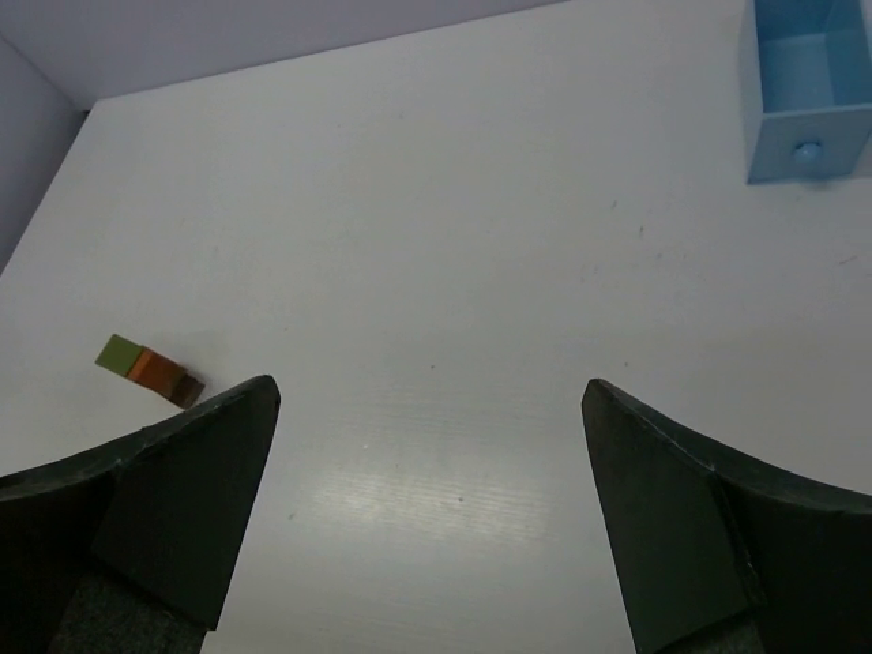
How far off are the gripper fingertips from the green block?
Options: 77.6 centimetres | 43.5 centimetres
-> 43.5 centimetres
